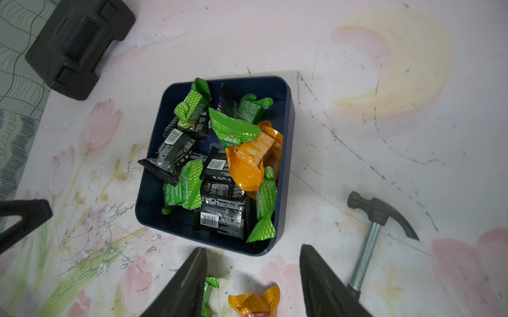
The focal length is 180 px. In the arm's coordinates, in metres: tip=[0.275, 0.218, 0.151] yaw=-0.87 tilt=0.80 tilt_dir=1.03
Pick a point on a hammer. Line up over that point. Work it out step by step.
Hammer: pixel (378, 209)
Where the gripper would land: (288, 231)
Error right in the image ~ 0.096 m
Error up in the image ~ 0.024 m
Image right, in the arm's axes = (cos(yaw), sin(yaw)) = (cos(-0.87), sin(-0.87)) = (0.645, -0.764)
Image up, in the arm's axes = (-sin(yaw), cos(yaw)) = (0.764, 0.645)
Move = error right * image right + error up * image up = 0.096 * (0.645, -0.764) + 0.024 * (0.764, 0.645) = (0.080, -0.058) m
New position = tip + move = (0.275, 0.218) + (0.080, -0.058) = (0.355, 0.160) m
Distance to move = sqrt(0.080**2 + (-0.058)**2) = 0.099 m
Lined up before the move (within 0.02 m)? 0.099 >= 0.02, so no
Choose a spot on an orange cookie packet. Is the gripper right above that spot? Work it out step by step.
Orange cookie packet: pixel (251, 305)
Where the gripper would land: (288, 231)
Error right in the image ~ -0.040 m
Error up in the image ~ -0.071 m
Image right, in the arm's axes = (cos(yaw), sin(yaw)) = (cos(-0.87), sin(-0.87)) = (0.645, -0.764)
Image up, in the arm's axes = (-sin(yaw), cos(yaw)) = (0.764, 0.645)
Move = error right * image right + error up * image up = -0.040 * (0.645, -0.764) + (-0.071) * (0.764, 0.645) = (-0.080, -0.015) m
New position = tip + move = (0.275, 0.218) + (-0.080, -0.015) = (0.195, 0.203) m
Distance to move = sqrt((-0.080)**2 + (-0.015)**2) = 0.081 m
Lined up (within 0.02 m)? 0.081 >= 0.02, so no
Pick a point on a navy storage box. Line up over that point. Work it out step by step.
Navy storage box: pixel (152, 187)
Where the gripper would land: (288, 231)
Error right in the image ~ -0.181 m
Error up in the image ~ 0.051 m
Image right, in the arm's axes = (cos(yaw), sin(yaw)) = (cos(-0.87), sin(-0.87)) = (0.645, -0.764)
Image up, in the arm's axes = (-sin(yaw), cos(yaw)) = (0.764, 0.645)
Move = error right * image right + error up * image up = -0.181 * (0.645, -0.764) + 0.051 * (0.764, 0.645) = (-0.078, 0.171) m
New position = tip + move = (0.275, 0.218) + (-0.078, 0.171) = (0.197, 0.389) m
Distance to move = sqrt((-0.078)**2 + 0.171**2) = 0.188 m
Lined up before the move (within 0.02 m)? 0.188 >= 0.02, so no
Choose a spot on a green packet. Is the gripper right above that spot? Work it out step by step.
Green packet: pixel (235, 131)
Where the gripper would land: (288, 231)
Error right in the image ~ -0.047 m
Error up in the image ~ 0.106 m
Image right, in the arm's axes = (cos(yaw), sin(yaw)) = (cos(-0.87), sin(-0.87)) = (0.645, -0.764)
Image up, in the arm's axes = (-sin(yaw), cos(yaw)) = (0.764, 0.645)
Move = error right * image right + error up * image up = -0.047 * (0.645, -0.764) + 0.106 * (0.764, 0.645) = (0.051, 0.104) m
New position = tip + move = (0.275, 0.218) + (0.051, 0.104) = (0.326, 0.322) m
Distance to move = sqrt(0.051**2 + 0.104**2) = 0.116 m
Lined up (within 0.02 m)? 0.116 >= 0.02, so no
